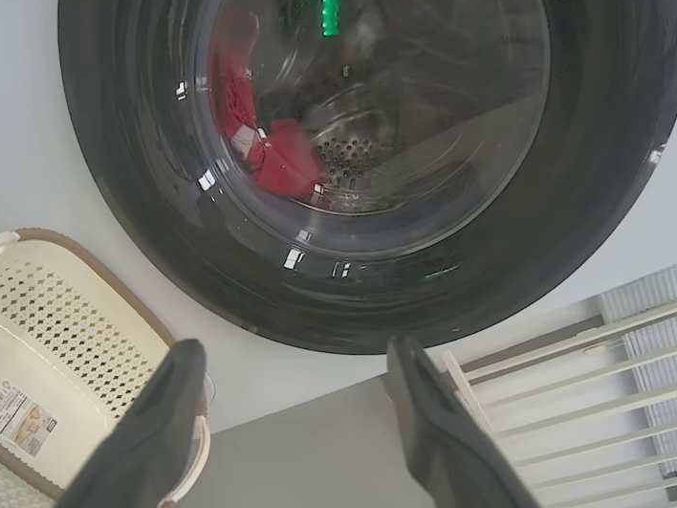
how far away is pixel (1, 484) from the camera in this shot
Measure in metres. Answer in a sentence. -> Pixel (1, 484) lies at roughly 0.342 metres from the camera.
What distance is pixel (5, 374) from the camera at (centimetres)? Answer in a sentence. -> Looking through the camera, pixel (5, 374) is about 47.2 centimetres away.
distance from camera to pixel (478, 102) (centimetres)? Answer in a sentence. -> The range from the camera to pixel (478, 102) is 44.6 centimetres.
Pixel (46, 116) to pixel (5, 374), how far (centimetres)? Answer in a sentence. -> The estimated distance from pixel (5, 374) to pixel (46, 116) is 28.5 centimetres.
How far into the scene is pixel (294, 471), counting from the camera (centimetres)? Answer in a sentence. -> Pixel (294, 471) sits 91.3 centimetres from the camera.
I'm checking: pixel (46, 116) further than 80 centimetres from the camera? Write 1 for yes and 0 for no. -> 0
